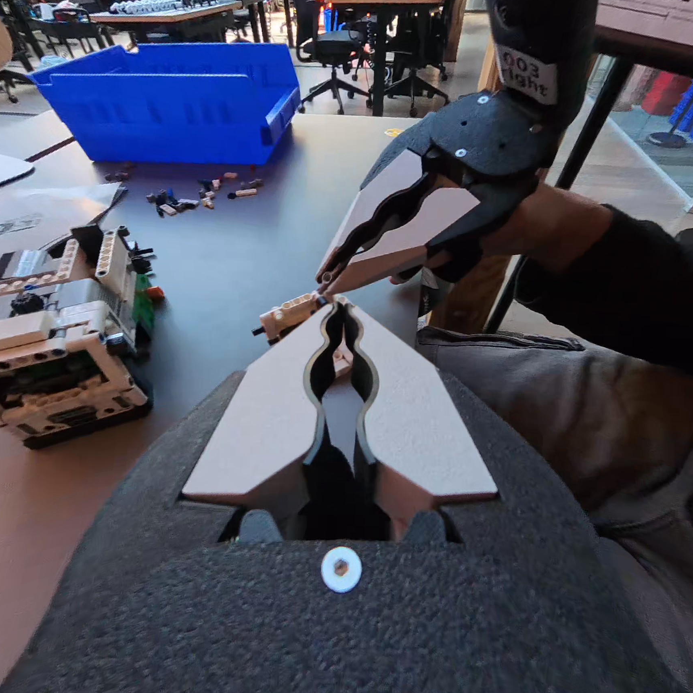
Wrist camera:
[request] Taking depth into account, what's the distance between the point at (171,243) and the point at (575,252)?
[reply] My estimate is 38 centimeters.
[request] In this picture, how far from the camera is the grey table at (218,258)?
[reply] Its depth is about 32 centimeters.
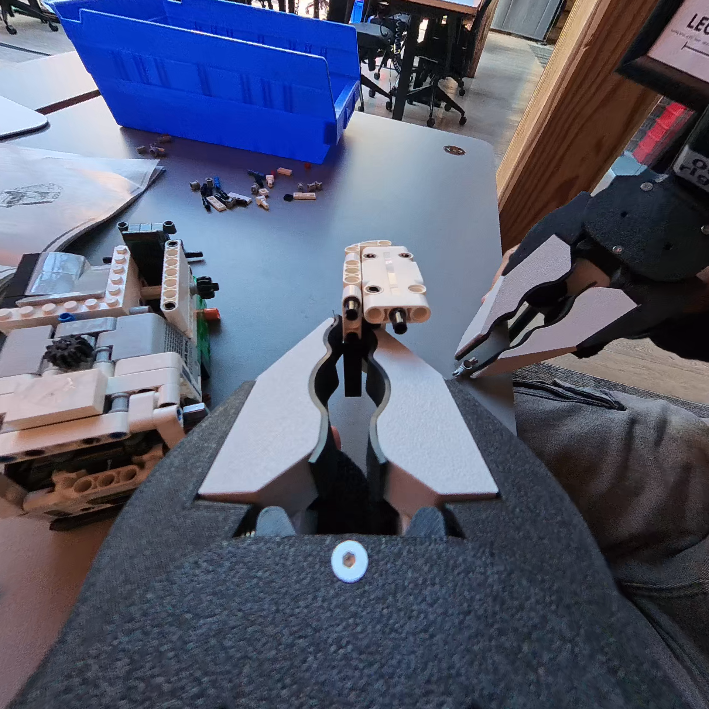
[request] Taking depth into account, what's the distance between the black beam at (353,370) and the pin at (464,368)?
[reply] My estimate is 11 centimeters.
[request] In this picture, how far from the camera is the dark table at (403,192)?
[reply] Its depth is about 37 centimeters.
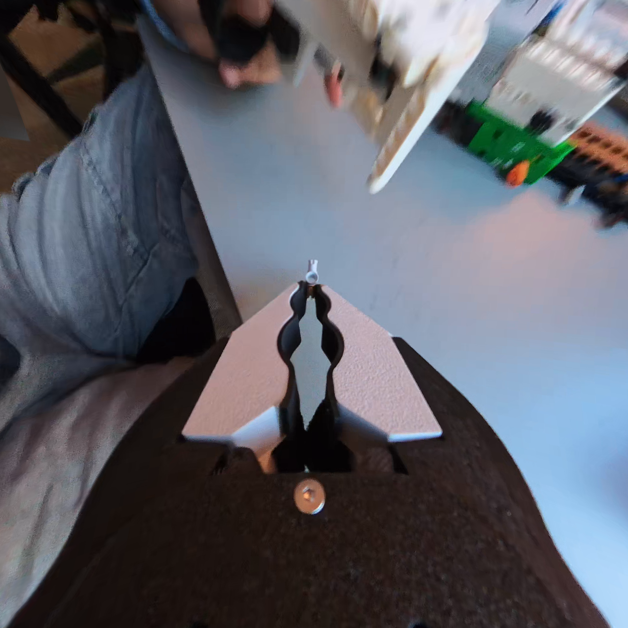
[request] Taking depth into account, what's the distance between the point at (305,76) and the small grey pin at (311,271)?
[reply] My estimate is 18 centimeters.
[request] In this picture, how far from the camera is the small grey pin at (311,271)?
[reply] Its depth is about 16 centimeters.
